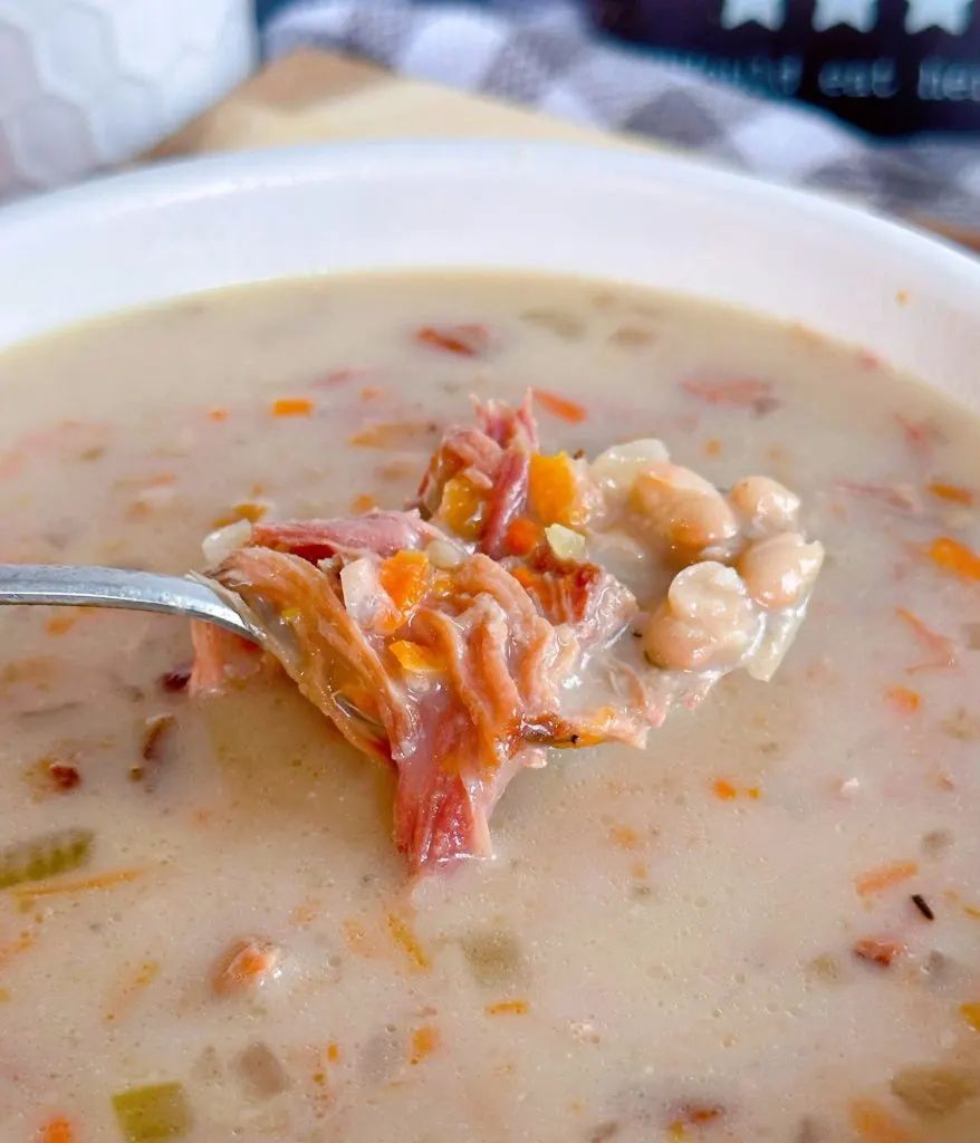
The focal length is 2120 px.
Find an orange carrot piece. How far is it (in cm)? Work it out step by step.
Position in the image: (79, 885)
Endpoints: (16, 895), (145, 871)
Span in pixels = sqrt((145 - 16)**2 + (895 - 871)**2) = 131 px
Actual span ~ 1.4 cm
Distance = focal length * actual span / span in pixels = 2120 * 1.4 / 131 = 22.7 cm
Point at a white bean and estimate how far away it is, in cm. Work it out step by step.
Position in the image: (702, 621)
Endpoints: (653, 664), (745, 585)
Span in pixels = sqrt((745 - 653)**2 + (664 - 585)**2) = 121 px
Actual span ~ 1.3 cm
Distance = focal length * actual span / span in pixels = 2120 * 1.3 / 121 = 22.8 cm
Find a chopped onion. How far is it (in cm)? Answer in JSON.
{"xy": [625, 464], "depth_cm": 24.8}
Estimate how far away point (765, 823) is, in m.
0.226
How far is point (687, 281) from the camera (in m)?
0.308
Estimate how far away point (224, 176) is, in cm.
29.9
